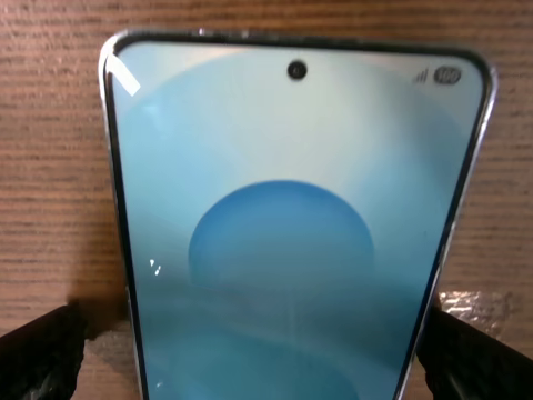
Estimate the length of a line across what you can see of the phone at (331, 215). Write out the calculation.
Actual size ≈ 7.5 cm
Edges: (118, 215), (455, 215)
Size in the image = 455 − 118 = 337 px
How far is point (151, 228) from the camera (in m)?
0.080
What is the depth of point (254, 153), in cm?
7.3
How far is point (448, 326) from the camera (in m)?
0.087
